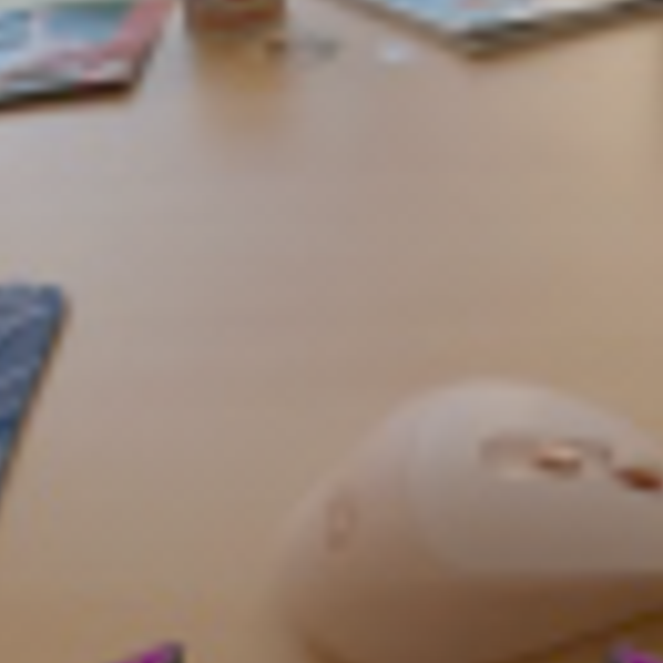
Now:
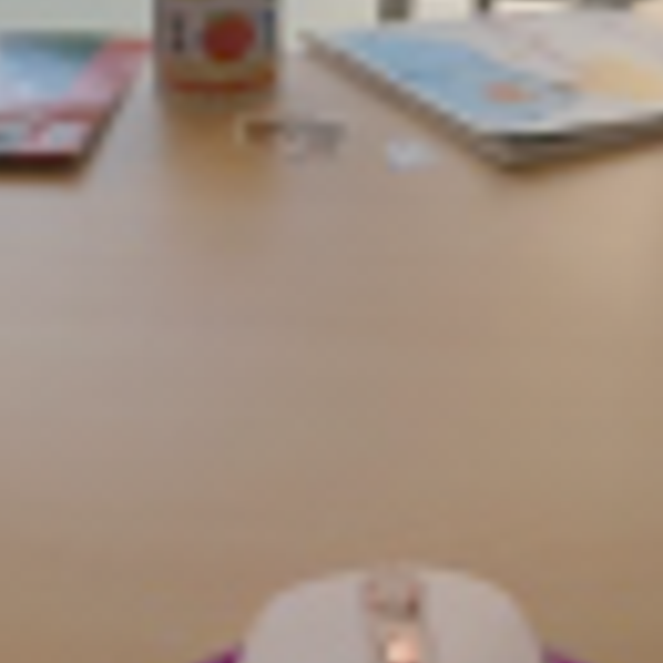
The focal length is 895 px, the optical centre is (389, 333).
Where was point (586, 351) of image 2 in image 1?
[534, 169]
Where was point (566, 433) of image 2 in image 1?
[516, 219]
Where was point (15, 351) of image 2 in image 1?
[96, 209]
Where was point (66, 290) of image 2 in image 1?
[131, 168]
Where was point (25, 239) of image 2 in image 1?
[94, 141]
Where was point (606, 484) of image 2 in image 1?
[546, 247]
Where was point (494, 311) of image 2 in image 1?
[462, 148]
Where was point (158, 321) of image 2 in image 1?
[204, 178]
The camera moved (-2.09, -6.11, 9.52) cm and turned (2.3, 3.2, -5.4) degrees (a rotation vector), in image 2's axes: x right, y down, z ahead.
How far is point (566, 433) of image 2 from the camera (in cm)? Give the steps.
In image 1: (516, 219)
Lens distortion: small
Without the rotation = (516, 219) rotated by (-2.3, -3.2, 5.4) degrees = (473, 266)
Parallax in y = 266 - 433 = -167 px
Pixels from centre = 266 - 333 = -67 px
Depth = (focal length · move down - pixels from centre · move ahead) / parallax = (895 · (-6.11) - (-67) · 9.52) / (-167) = (-5468.45 - (-637.84)) / (-167) = -4830.61 / (-167) = 28.9 cm
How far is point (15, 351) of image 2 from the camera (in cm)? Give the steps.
In image 1: (96, 209)
Lens distortion: too large to triangulate
Depth by eye ≈ 29.4 cm
